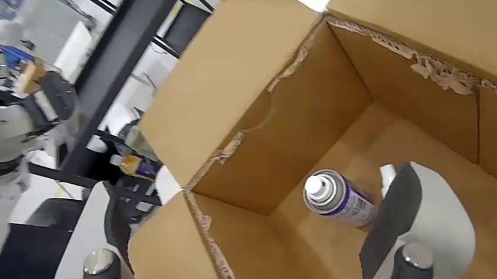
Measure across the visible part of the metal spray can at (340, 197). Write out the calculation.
True size ≈ 3.9 cm
Edges: (328, 216), (350, 182)
Size in pixels = √((350 - 328)² + (216 - 182)²) = 40 px
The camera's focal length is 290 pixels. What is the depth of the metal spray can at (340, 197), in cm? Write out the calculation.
Distance from the camera = focal length × true size / size in pixels = 290 × 3.9 / 40 = 28.3 cm
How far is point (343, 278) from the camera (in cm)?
32.0
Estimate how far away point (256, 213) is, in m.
0.393
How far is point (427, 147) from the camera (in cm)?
30.7
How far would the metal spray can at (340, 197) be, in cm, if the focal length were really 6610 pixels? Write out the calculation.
Distance from the camera = focal length × true size / size in pixels = 6610 × 3.9 / 40 = 644.5 cm
